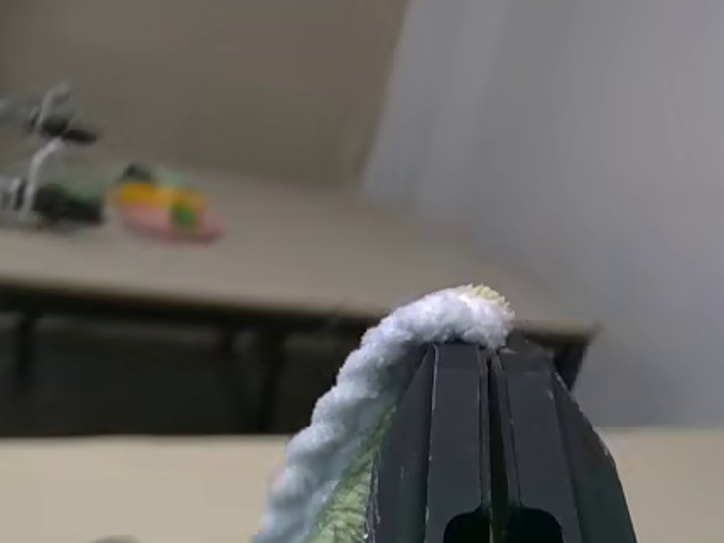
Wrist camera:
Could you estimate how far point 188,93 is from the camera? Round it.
About 210 centimeters

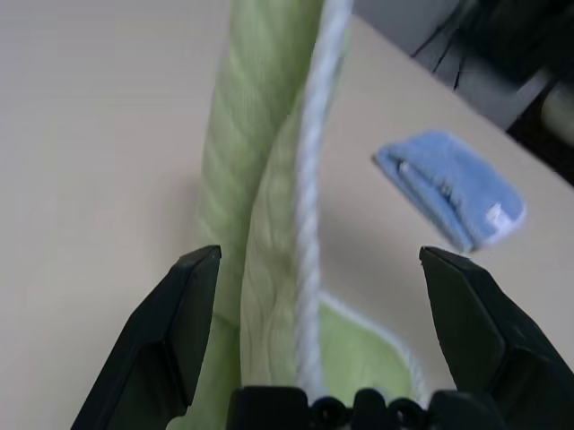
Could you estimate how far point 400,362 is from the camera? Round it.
About 30 centimeters

